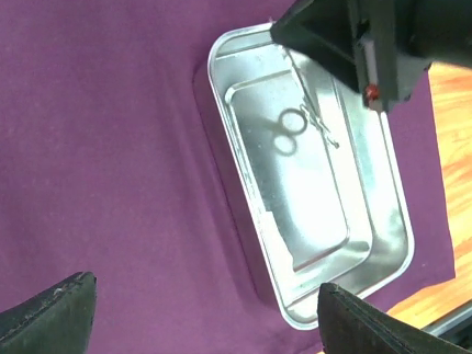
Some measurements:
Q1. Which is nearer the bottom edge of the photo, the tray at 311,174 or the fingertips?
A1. the fingertips

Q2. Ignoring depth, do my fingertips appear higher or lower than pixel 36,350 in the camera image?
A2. higher

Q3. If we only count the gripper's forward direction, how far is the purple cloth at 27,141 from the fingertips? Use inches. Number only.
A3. 5.9

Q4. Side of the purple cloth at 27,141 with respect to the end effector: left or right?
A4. left

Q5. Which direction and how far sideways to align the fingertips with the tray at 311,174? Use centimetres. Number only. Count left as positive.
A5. -9.3

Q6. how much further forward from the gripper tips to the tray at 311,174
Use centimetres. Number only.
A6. 21.7

